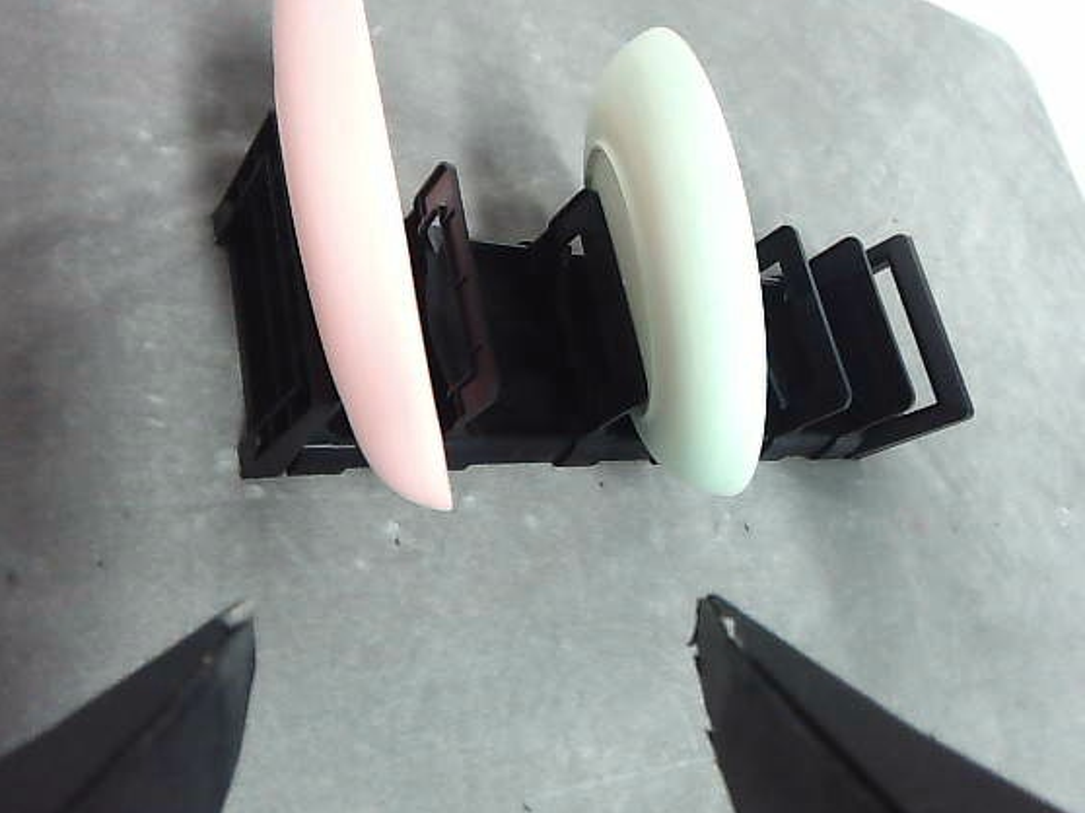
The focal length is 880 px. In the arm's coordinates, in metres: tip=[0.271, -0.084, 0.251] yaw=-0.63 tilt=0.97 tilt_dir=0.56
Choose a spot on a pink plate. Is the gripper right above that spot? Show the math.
Pink plate: pixel (331, 117)
Spot straight below the gripper: (156, 802)
Offset right in the picture ≈ -0.016 m (measured parallel to the ground, though from here the point appears right of the landing spot)
Offset up in the picture ≈ 0.141 m
Picture right, in the arm's axes = (cos(yaw), sin(yaw)) = (cos(-0.63), sin(-0.63)) = (0.808, -0.589)
Picture up, in the arm's axes = (-sin(yaw), cos(yaw)) = (0.589, 0.808)
Move = offset right × picture right + offset up × picture up = -0.016 × (0.808, -0.589) + 0.141 × (0.589, 0.808) = (0.070, 0.123) m
Goal = tip + move = (0.271, -0.084) + (0.070, 0.123) = (0.341, 0.039) m
Length of the move = √(0.070² + 0.123²) = 0.142 m
Lined up (within 0.02 m)? 0.142 ≥ 0.02, so no
